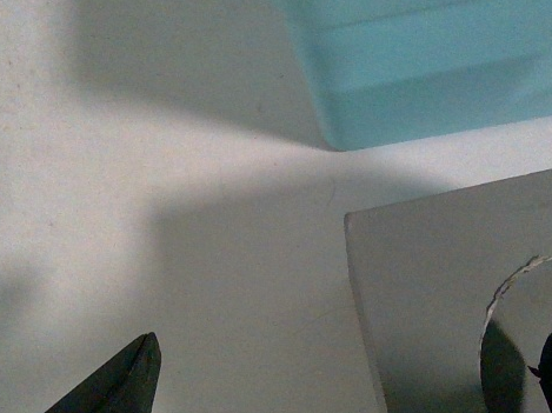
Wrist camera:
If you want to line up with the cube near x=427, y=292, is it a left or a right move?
I'd say right.
